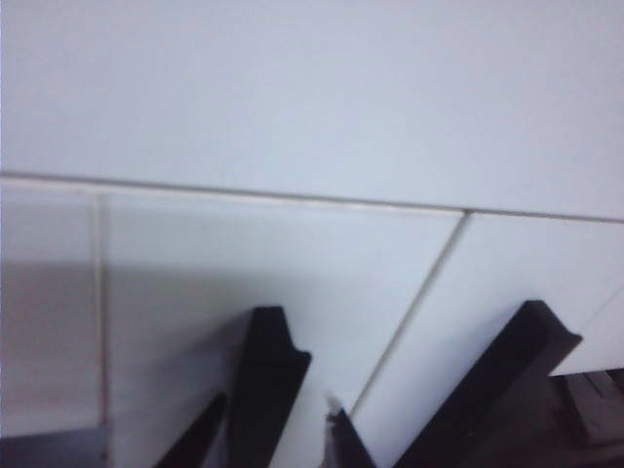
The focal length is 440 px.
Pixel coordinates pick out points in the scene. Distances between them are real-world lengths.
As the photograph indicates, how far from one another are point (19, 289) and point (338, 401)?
0.08m

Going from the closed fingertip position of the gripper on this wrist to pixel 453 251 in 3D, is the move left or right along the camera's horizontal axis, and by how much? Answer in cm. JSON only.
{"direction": "right", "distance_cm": 3.7}

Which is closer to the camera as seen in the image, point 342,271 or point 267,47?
point 267,47

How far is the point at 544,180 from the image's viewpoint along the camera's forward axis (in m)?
0.09

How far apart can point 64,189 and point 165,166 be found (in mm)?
14

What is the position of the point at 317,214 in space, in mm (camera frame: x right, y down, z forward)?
(-1, -3, 75)

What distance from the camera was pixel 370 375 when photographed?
11.5cm

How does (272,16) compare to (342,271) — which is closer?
(272,16)

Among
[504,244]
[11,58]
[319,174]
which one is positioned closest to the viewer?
[11,58]

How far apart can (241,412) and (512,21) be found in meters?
0.08

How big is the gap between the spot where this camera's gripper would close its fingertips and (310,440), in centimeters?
4.5

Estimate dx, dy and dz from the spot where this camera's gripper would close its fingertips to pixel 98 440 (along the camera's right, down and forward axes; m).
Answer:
(-0.042, 0.009, 0.008)

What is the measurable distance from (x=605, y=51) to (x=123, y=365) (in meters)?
0.10

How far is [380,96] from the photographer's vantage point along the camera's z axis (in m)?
0.07

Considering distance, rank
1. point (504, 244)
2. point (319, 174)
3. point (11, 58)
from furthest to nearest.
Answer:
1. point (504, 244)
2. point (319, 174)
3. point (11, 58)

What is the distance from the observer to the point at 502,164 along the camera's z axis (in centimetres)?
8.3

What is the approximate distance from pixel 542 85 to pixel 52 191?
0.08 m

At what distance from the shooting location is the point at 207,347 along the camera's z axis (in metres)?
0.09

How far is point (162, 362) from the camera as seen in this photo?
8.9 centimetres

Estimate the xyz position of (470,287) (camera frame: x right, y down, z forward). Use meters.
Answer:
(0.035, 0.012, 0.103)

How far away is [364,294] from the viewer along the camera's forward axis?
92mm

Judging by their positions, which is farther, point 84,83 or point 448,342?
point 448,342

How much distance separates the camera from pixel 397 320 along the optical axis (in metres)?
0.10

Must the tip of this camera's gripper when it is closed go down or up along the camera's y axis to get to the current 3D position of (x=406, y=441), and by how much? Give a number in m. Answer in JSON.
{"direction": "down", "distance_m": 0.032}

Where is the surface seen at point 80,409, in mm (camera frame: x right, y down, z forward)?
(-50, 36, 92)

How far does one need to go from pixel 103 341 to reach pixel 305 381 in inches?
1.93

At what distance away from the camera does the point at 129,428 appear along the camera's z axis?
10.1cm
